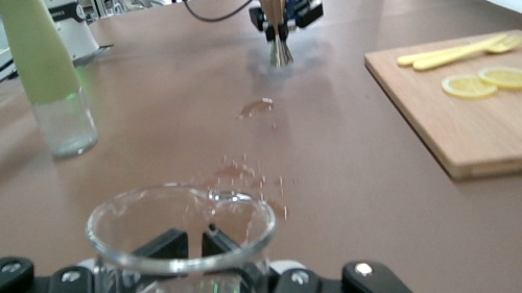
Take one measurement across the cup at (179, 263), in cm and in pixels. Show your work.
Actual size ≈ 4.8 cm
Edge pixels: (96, 263), (267, 263)
Apparent size = 267 − 96 = 171 px
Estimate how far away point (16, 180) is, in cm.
53.0
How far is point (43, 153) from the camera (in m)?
0.588
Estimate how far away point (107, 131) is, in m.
0.620
